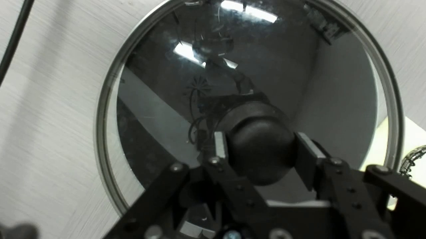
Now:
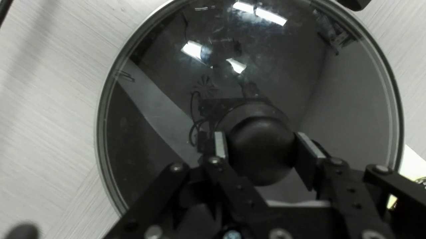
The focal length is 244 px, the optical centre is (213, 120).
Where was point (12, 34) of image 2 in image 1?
[34, 32]
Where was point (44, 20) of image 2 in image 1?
[61, 18]
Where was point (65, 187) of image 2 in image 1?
[89, 168]
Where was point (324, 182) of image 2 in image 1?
on the gripper
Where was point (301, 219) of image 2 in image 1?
on the gripper
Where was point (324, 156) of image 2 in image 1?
on the gripper
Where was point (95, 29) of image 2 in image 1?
[106, 23]
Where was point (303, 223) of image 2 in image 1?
on the gripper
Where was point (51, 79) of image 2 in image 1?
[70, 71]
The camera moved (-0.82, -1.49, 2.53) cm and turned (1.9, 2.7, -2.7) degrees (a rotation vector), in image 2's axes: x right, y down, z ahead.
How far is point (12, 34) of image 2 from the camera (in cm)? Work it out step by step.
Same point in image 1: (34, 32)
Lens distortion: small
With the camera's turn undone = (34, 32) rotated by (-1.9, -2.7, 2.7) degrees = (22, 29)
Shift in x = 22 - 12 = 10 px
Pixels from centre = 22 - 213 = -191 px
Depth = (focal length * move right - pixels from centre * move ahead) / shift = (244 * (-0.82) - (-191) * 2.53) / 10 = (-200.08 - (-483.23)) / 10 = 283.15 / 10 = 28.3 cm
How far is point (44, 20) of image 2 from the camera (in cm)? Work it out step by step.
Same point in image 1: (61, 18)
Lens distortion: small
With the camera's turn undone = (61, 18) rotated by (-1.9, -2.7, 2.7) degrees = (52, 17)
Shift in x = 52 - 44 = 8 px, too small to triangulate
Depth ~ 28.6 cm
